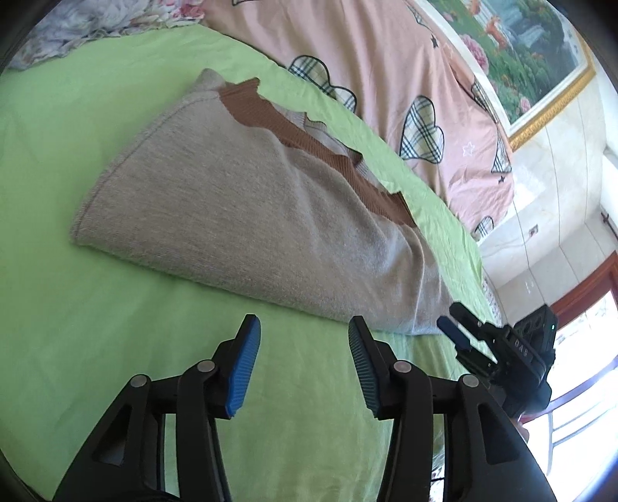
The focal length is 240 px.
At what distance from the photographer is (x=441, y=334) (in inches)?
12.38

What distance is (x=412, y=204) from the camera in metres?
0.543

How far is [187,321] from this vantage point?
116 millimetres

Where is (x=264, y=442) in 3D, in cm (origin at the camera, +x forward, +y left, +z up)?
(10.7, 2.3, -10.7)

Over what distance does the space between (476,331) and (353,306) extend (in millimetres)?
143

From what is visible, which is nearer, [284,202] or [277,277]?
[277,277]

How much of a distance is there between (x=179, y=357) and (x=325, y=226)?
0.552 feet

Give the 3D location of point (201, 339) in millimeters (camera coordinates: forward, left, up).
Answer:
(115, 56, -43)

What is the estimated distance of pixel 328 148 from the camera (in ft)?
1.146

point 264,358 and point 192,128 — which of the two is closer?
point 264,358

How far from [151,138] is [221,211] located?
8.5cm

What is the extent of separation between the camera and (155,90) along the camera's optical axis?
18.0cm

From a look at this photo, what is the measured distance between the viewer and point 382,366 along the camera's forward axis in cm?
8.0

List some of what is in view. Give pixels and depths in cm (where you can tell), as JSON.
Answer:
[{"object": "brown ribbed band", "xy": [307, 139]}, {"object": "small beige knit garment", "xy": [247, 201], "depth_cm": 16.9}, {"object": "green sheet", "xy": [116, 328], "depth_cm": 8.9}]

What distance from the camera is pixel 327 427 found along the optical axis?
0.138 metres

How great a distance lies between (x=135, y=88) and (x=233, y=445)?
1.102ft

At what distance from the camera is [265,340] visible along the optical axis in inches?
5.62

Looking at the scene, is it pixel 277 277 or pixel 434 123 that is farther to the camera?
pixel 434 123
